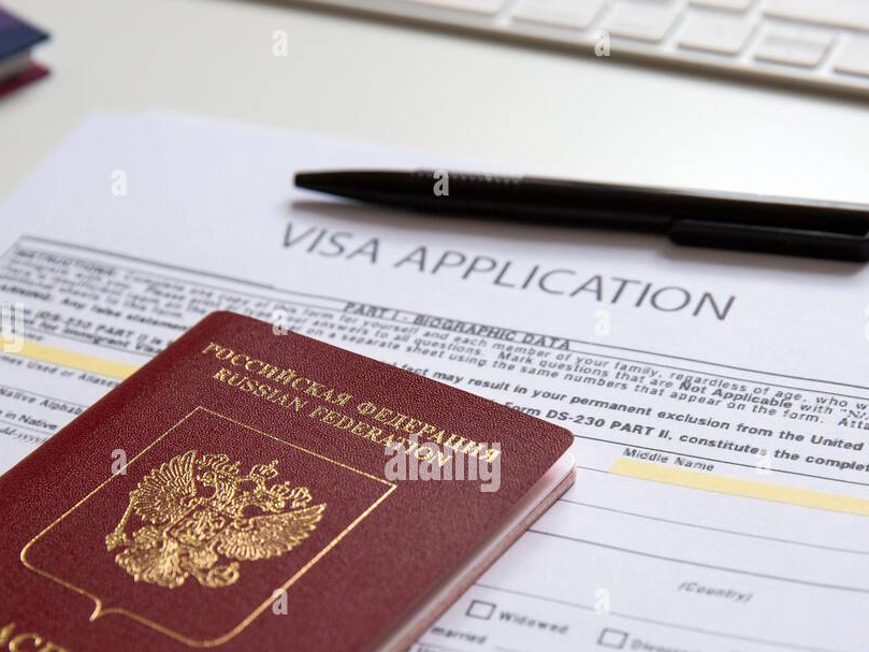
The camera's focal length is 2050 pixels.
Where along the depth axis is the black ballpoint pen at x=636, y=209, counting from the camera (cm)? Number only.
44.4
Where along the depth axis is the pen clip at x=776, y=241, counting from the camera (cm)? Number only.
43.3
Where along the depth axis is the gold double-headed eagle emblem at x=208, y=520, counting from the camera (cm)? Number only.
37.4
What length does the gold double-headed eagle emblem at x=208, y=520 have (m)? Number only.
0.040
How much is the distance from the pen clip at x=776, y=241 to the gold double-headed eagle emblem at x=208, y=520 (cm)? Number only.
14.0
